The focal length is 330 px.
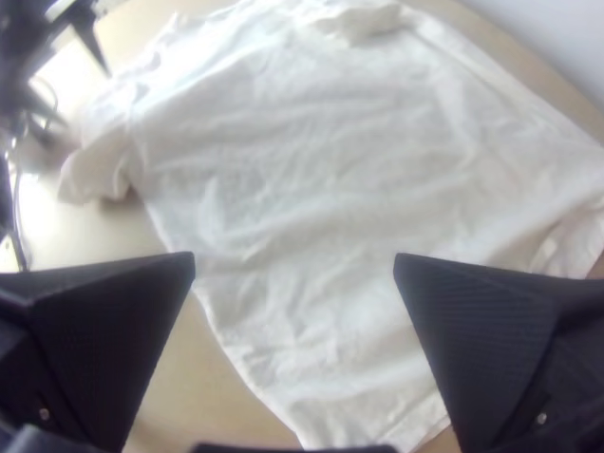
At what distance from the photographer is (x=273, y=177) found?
323mm

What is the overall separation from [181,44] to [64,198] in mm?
278

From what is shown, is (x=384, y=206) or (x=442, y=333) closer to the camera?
(x=442, y=333)

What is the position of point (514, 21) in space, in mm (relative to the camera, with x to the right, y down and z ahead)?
(449, -403, 468)

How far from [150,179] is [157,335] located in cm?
27.8

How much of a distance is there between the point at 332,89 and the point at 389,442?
371 millimetres

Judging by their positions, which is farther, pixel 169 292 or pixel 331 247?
pixel 331 247

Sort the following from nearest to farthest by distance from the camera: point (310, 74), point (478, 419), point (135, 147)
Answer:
1. point (478, 419)
2. point (135, 147)
3. point (310, 74)

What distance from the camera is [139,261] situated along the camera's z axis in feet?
0.261

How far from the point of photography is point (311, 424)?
0.237 m

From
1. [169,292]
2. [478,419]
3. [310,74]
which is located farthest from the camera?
[310,74]

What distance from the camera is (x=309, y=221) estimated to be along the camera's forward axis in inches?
11.98

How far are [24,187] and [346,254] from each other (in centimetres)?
48.0

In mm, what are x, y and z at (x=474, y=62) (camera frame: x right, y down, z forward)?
(231, -208, 346)

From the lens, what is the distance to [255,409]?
261mm

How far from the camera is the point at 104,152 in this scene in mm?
304

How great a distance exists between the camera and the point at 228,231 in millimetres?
306

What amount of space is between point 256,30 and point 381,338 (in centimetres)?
41.6

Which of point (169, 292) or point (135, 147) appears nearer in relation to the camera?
point (169, 292)

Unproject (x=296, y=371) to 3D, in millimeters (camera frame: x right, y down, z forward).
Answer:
(-4, 127, 264)

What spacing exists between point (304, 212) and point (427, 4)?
1.282 ft

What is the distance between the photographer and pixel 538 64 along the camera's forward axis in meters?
0.343

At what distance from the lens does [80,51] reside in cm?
45.6
